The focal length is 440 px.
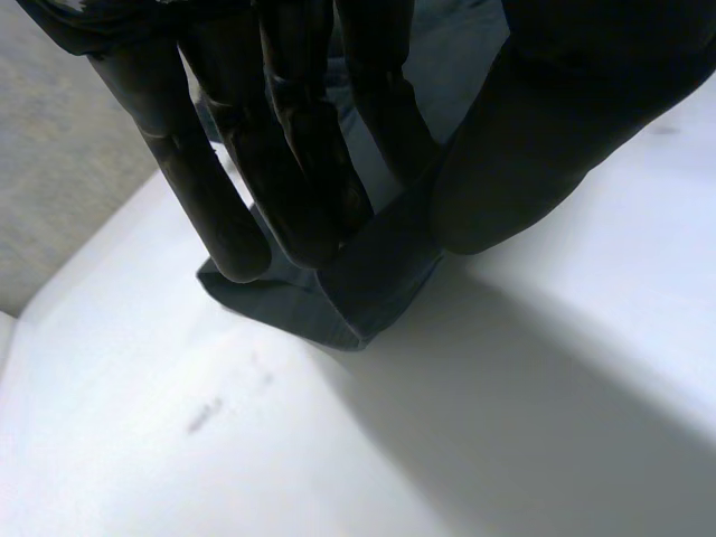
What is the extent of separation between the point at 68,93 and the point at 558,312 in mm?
725

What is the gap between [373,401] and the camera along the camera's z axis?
0.645 ft

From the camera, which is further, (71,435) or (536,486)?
(71,435)

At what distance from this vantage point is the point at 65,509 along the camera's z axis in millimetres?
282

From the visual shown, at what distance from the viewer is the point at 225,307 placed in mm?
319

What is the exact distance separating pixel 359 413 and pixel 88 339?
0.369 meters

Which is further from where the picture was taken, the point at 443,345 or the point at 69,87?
the point at 69,87

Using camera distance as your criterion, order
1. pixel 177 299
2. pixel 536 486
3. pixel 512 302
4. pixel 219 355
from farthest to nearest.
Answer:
pixel 177 299
pixel 219 355
pixel 512 302
pixel 536 486

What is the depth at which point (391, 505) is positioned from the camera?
165mm

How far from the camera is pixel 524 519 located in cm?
14.3

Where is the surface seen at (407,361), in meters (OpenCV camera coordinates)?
(0.022, 0.041, 0.199)

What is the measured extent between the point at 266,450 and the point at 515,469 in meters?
0.118

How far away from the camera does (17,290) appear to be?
2.258ft

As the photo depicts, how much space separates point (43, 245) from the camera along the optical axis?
68.3 cm

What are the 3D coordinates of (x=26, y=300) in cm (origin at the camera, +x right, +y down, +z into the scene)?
(-53.2, 4.5, 69.5)

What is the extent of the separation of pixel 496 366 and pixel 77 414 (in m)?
0.343

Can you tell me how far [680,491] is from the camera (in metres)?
0.132
